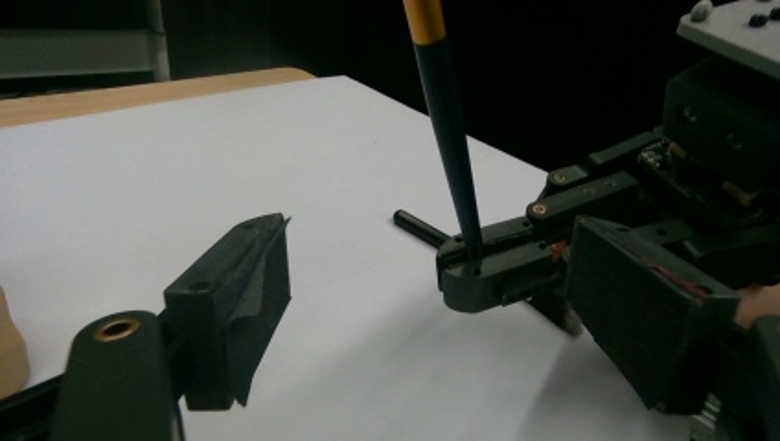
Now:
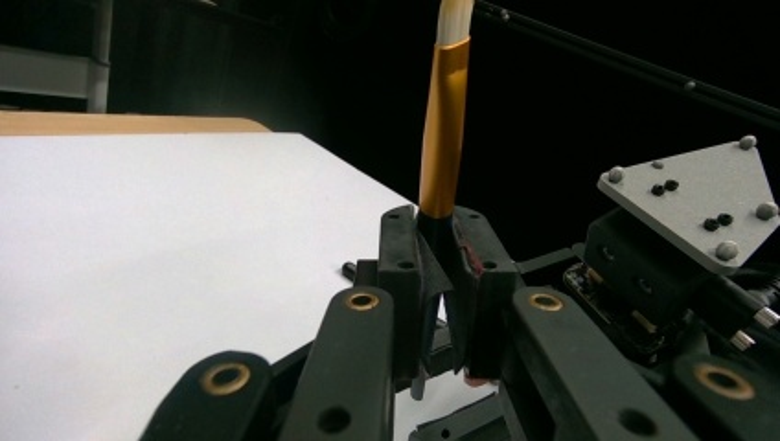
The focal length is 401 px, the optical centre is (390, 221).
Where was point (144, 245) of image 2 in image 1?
[194, 211]
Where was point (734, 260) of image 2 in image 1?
out of view
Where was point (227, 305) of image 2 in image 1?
hidden
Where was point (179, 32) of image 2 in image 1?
out of view
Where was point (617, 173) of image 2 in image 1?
moved
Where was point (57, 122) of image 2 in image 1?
[112, 97]
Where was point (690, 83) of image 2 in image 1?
out of view
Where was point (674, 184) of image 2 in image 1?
moved
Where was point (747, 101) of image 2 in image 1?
out of view
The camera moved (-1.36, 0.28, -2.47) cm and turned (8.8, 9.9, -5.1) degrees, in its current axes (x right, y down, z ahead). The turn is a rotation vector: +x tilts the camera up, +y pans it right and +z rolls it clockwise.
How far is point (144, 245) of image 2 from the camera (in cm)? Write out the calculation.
In image 1: (194, 211)
Lens distortion: small
With the camera's turn undone = (194, 211) rotated by (-8.8, -9.9, 5.1) degrees = (97, 252)
Disparity in x = 97 - 144 = -47 px
Pixels from centre = 97 - 390 = -293 px
Depth = (focal length * move right - pixels from centre * move ahead) / disparity = (401 * (-1.36) - (-293) * (-2.47)) / (-47) = (-545.36 - 723.71) / (-47) = -1269.07 / (-47) = 27.0 cm
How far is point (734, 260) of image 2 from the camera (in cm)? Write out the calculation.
In image 1: out of view, so can't triangulate
Estimated depth: about 12.7 cm
